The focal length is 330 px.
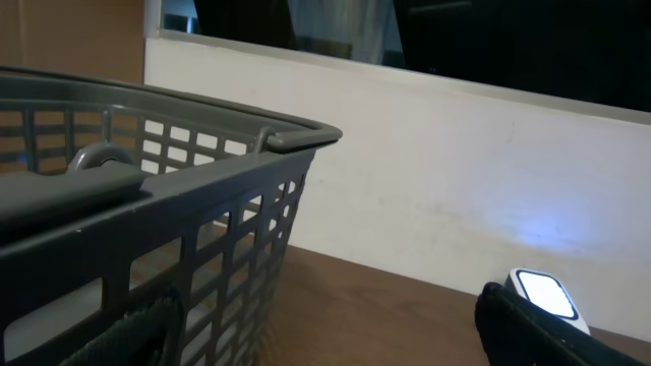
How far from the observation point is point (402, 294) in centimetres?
57.6

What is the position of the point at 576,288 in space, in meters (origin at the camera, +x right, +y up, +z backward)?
(0.442, -0.187, -0.582)

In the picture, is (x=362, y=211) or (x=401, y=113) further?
(x=362, y=211)

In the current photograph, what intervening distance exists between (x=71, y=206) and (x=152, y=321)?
0.03m

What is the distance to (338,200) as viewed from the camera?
0.64 metres

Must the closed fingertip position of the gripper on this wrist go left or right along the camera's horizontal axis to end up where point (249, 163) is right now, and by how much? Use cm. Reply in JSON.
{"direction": "left", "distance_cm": 3.3}

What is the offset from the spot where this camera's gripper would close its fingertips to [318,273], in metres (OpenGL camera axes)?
(-0.015, -0.128, -0.494)

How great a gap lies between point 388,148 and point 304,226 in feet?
0.74

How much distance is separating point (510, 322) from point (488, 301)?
1.0cm

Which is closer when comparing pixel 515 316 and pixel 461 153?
pixel 515 316

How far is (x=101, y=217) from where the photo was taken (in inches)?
2.87

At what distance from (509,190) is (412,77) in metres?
0.26

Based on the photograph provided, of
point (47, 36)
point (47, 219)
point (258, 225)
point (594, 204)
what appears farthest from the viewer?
point (594, 204)

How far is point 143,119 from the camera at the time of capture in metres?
0.36

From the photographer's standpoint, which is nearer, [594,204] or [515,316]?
[515,316]

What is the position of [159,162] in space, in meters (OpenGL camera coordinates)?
(-0.189, 0.023, -0.368)

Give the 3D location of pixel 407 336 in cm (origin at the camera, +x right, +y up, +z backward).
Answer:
(11.3, -21.9, -47.1)

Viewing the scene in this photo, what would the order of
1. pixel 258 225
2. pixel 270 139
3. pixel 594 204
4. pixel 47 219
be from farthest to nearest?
pixel 594 204
pixel 258 225
pixel 270 139
pixel 47 219

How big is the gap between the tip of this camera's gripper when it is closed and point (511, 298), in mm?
49

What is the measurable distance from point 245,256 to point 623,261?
0.66m

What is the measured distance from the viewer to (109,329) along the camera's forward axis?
0.07 meters

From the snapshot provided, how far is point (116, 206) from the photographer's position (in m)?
0.08

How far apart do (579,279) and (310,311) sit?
47.8cm

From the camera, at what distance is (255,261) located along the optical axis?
0.22 meters

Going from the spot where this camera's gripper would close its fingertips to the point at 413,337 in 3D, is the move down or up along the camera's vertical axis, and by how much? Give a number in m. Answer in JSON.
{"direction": "down", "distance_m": 0.187}

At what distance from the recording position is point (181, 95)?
1.184ft

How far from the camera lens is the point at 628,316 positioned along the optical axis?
574 mm
